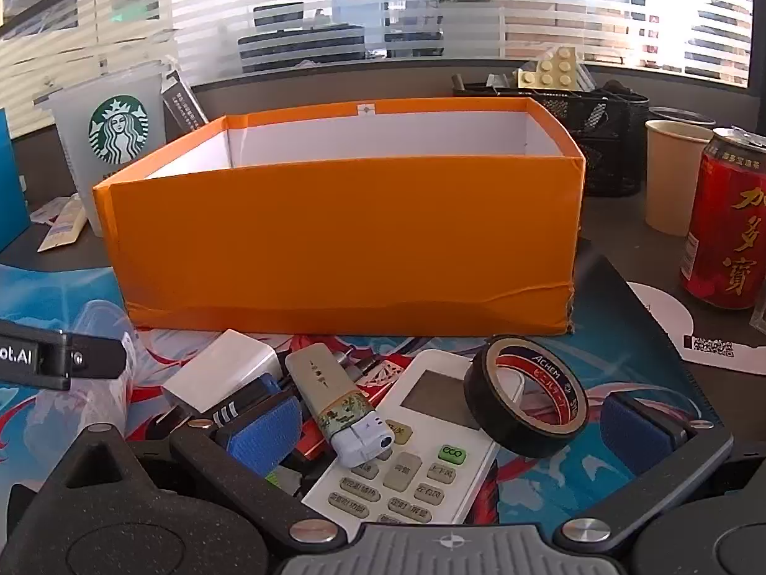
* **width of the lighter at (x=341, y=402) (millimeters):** 22
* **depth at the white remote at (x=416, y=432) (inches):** 7.0
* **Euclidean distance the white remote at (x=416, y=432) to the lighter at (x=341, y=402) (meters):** 0.033
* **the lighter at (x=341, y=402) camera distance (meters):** 0.181
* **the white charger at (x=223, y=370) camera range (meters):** 0.203
